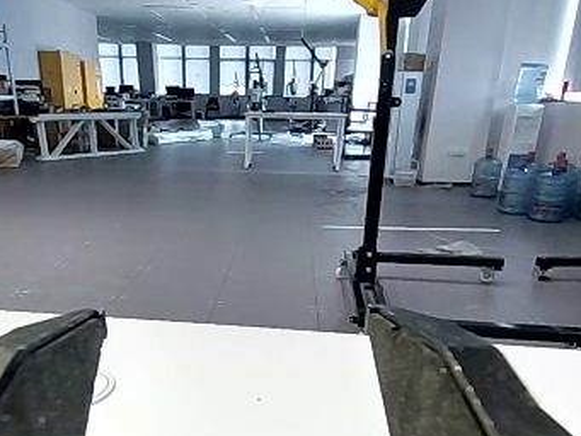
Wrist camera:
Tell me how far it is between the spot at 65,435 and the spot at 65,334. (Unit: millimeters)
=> Somewhere around 16 mm.
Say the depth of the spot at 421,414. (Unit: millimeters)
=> Looks like 76 mm.
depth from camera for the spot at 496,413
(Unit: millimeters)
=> Somewhere near 63 mm.
